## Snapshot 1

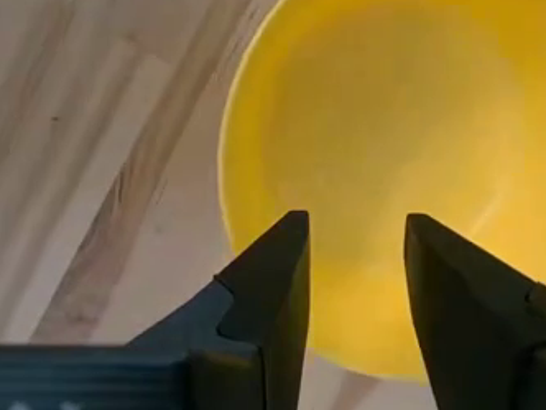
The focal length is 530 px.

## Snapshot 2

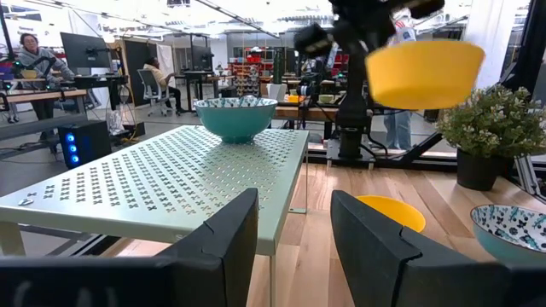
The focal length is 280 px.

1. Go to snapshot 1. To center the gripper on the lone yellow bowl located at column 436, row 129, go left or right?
right
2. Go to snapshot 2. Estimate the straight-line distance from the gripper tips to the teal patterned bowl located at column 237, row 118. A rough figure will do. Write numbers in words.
twenty-eight centimetres
